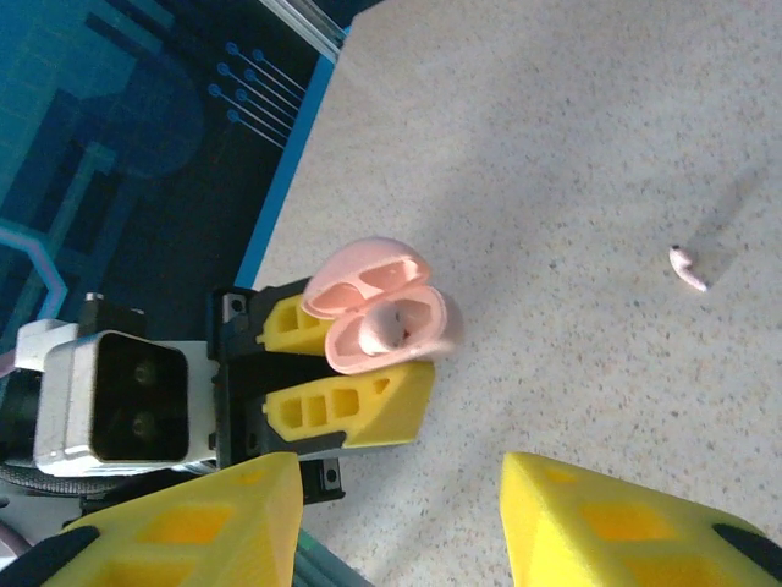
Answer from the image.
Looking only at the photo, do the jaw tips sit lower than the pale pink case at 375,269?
Yes.

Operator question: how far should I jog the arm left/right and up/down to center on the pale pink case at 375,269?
Left: 7 millimeters; up: 12 millimeters.

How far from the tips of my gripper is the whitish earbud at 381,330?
About 60 millimeters.

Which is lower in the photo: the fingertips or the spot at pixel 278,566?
The spot at pixel 278,566.

